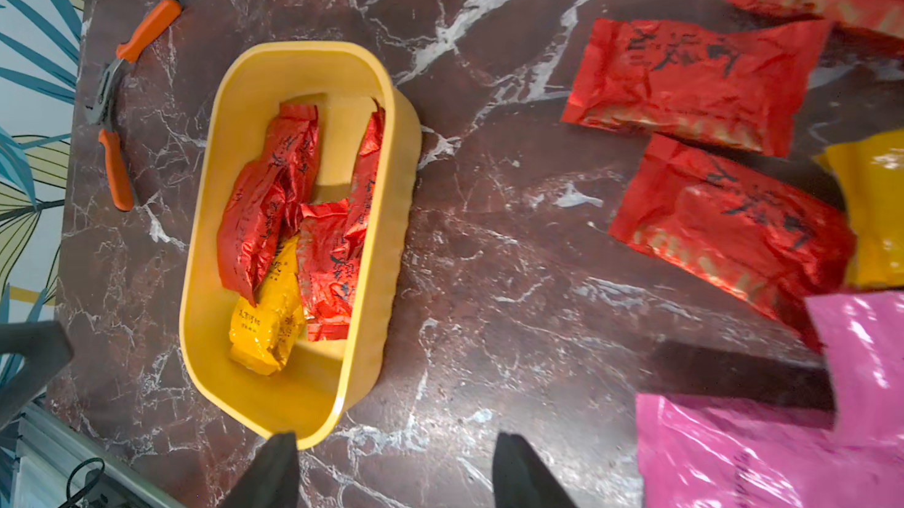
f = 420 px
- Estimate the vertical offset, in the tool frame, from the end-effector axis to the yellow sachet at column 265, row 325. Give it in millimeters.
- It's 117 millimeters down.
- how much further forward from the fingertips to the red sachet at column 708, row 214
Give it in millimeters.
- Estimated 113 millimeters.
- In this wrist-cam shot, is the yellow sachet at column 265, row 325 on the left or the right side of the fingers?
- My answer: left.
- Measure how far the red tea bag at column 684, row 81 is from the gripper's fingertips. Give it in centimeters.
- I'd put it at 20.5 centimeters.
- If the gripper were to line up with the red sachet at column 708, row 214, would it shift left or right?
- That's right.
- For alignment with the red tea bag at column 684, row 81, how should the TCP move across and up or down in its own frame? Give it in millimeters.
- You'd move 137 millimeters right and 54 millimeters up.
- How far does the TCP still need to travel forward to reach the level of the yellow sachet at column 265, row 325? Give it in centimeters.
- 18.1 centimeters ahead.
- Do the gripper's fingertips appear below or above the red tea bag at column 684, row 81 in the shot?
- The gripper's fingertips appear below the red tea bag at column 684, row 81 in the shot.
